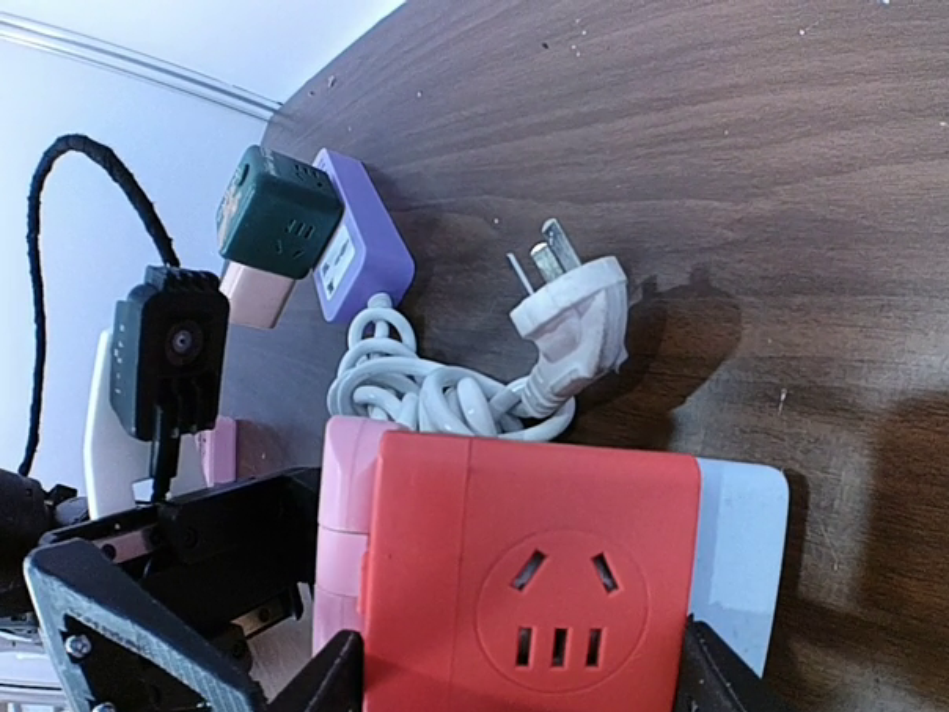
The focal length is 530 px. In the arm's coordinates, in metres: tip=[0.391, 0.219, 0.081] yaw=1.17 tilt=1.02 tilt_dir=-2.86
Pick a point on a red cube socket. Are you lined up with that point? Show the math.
Red cube socket: pixel (528, 566)
Spot straight below the gripper: (519, 659)
Offset right in the picture ≈ 0.009 m
Offset up in the picture ≈ 0.019 m
Picture right, in the arm's axes = (cos(yaw), sin(yaw)) = (cos(1.17), sin(1.17)) = (0.390, 0.921)
Picture up, in the arm's axes = (-sin(yaw), cos(yaw)) = (-0.921, 0.390)
Move = offset right × picture right + offset up × picture up = 0.009 × (0.390, 0.921) + 0.019 × (-0.921, 0.390) = (-0.014, 0.016) m
Target = tip + move = (0.391, 0.219) + (-0.014, 0.016) = (0.377, 0.235) m
Length of the move = √((-0.014)² + 0.016²) = 0.021 m
Lined up (within 0.02 m)? 0.021 ≥ 0.02, so no
